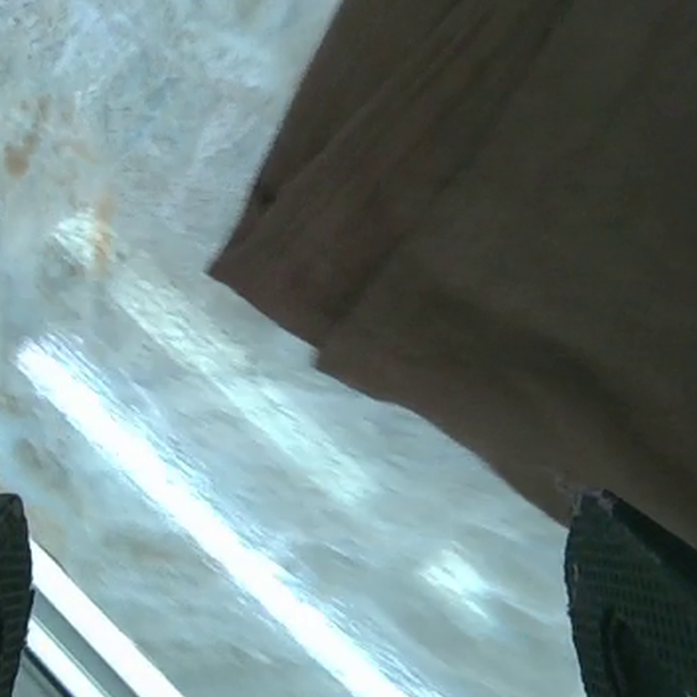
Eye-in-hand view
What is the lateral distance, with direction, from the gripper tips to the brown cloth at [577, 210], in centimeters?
My estimate is 8.5 centimeters to the right.
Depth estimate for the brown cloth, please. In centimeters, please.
Close to 23.3 centimeters.
